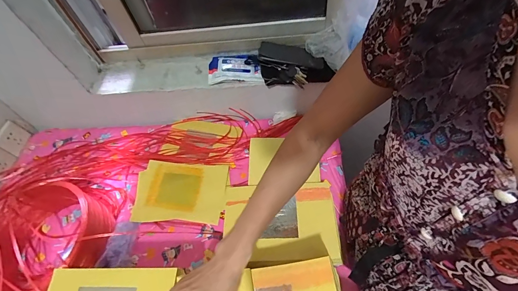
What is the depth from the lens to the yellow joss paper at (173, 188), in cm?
74.2
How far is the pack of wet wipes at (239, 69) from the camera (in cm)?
76.0
